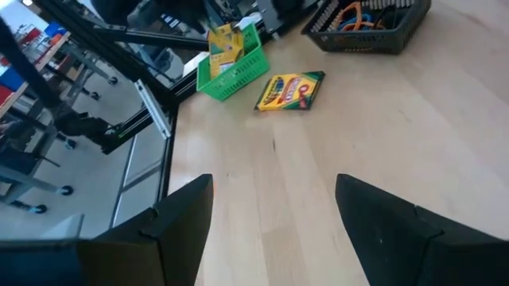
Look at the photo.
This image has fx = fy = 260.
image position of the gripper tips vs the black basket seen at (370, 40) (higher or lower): lower
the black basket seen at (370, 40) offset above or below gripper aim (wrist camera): 0.061 meters up
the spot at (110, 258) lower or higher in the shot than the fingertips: lower
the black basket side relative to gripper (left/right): right
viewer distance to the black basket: 0.339 meters
